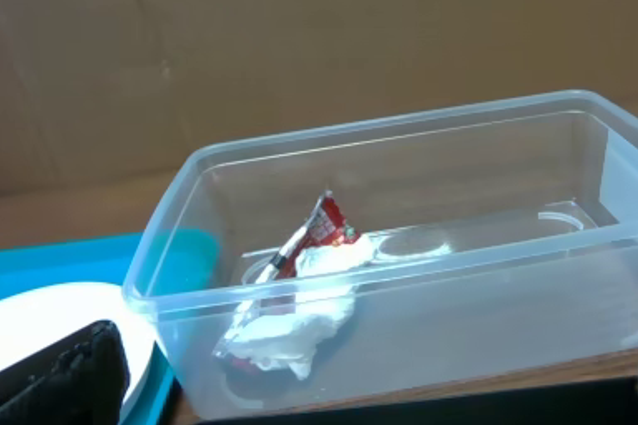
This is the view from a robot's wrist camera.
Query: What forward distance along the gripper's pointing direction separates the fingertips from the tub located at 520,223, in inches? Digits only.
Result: 12.0
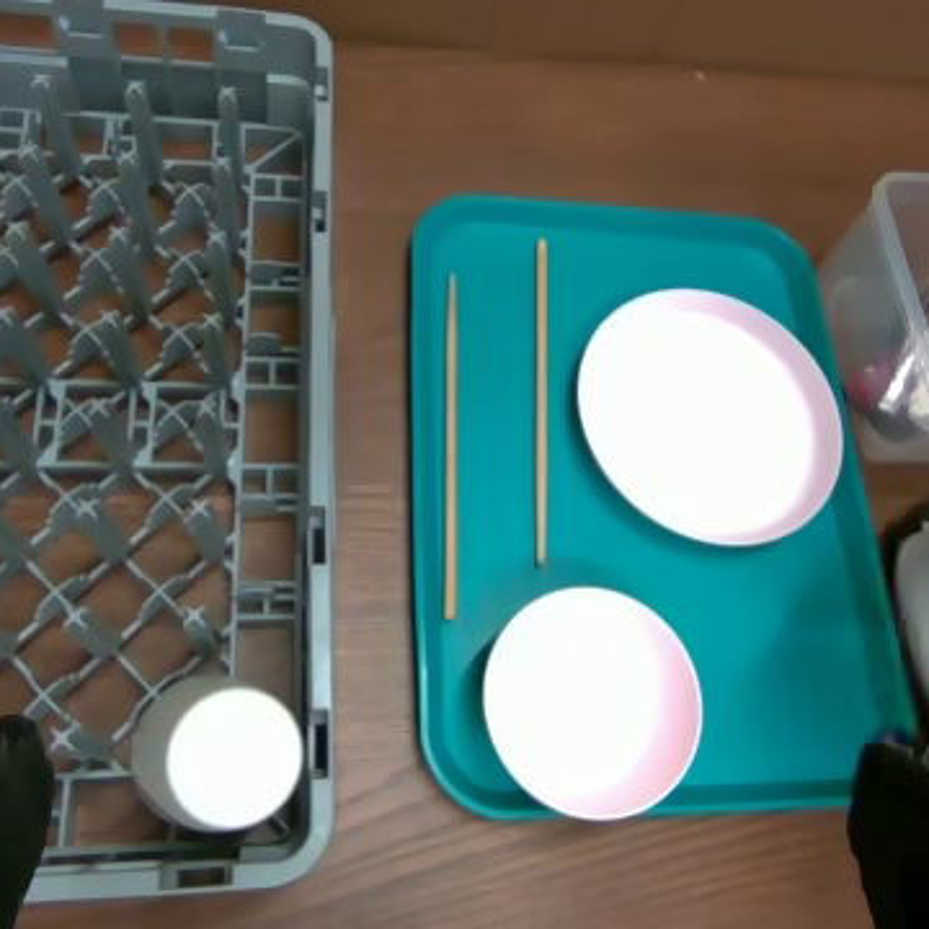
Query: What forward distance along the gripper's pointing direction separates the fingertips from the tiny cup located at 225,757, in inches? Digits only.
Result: 7.4
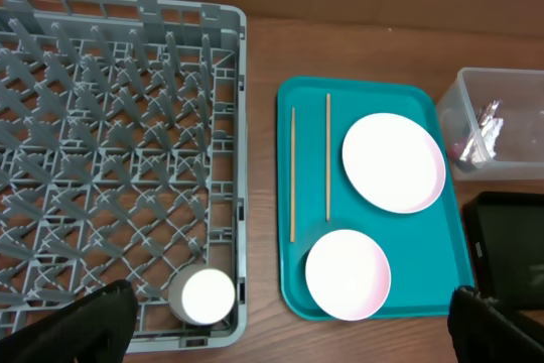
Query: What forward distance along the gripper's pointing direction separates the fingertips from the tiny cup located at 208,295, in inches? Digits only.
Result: 7.4
